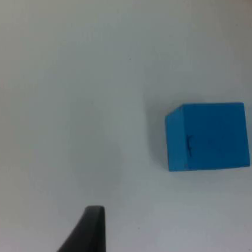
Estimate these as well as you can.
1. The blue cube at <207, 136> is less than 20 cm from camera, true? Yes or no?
no
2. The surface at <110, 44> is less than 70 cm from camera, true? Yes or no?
yes
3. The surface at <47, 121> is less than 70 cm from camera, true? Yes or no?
yes
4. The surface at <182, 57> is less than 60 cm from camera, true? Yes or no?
yes
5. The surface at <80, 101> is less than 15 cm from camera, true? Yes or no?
no
